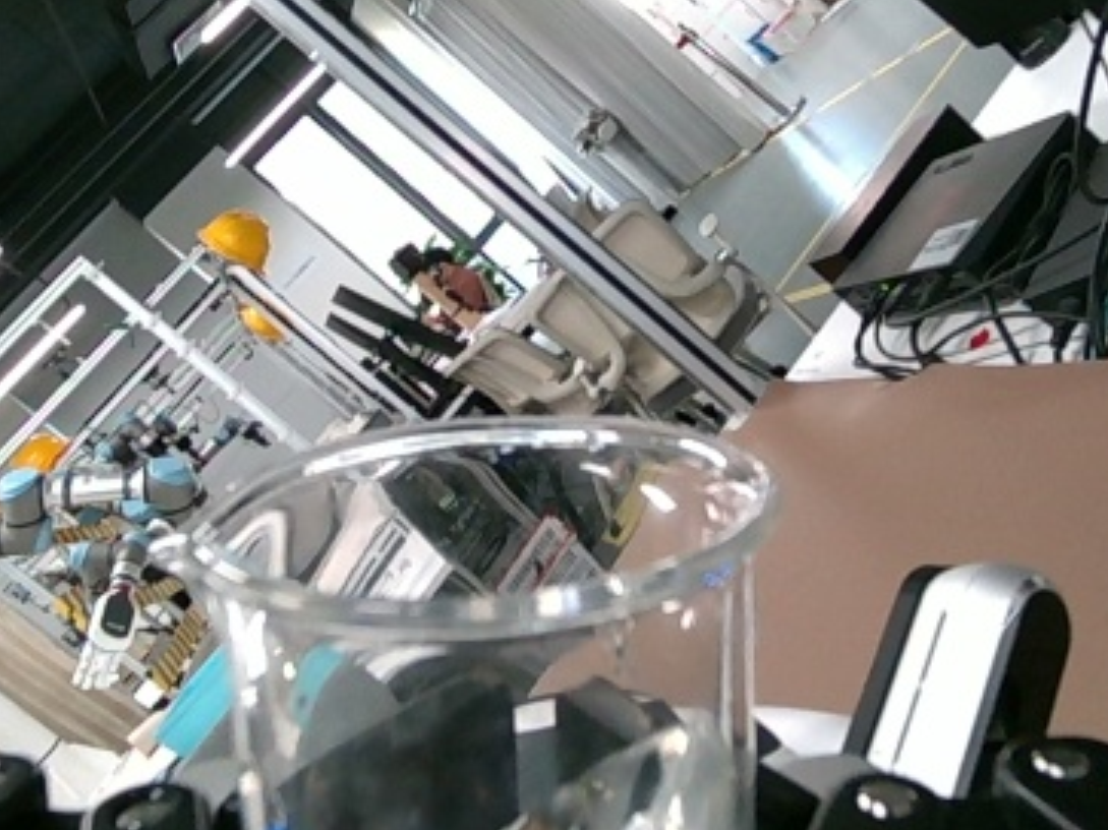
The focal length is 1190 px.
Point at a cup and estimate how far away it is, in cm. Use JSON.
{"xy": [483, 624], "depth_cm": 9.0}
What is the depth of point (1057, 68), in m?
1.295
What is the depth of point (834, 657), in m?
0.782
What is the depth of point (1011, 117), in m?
1.305
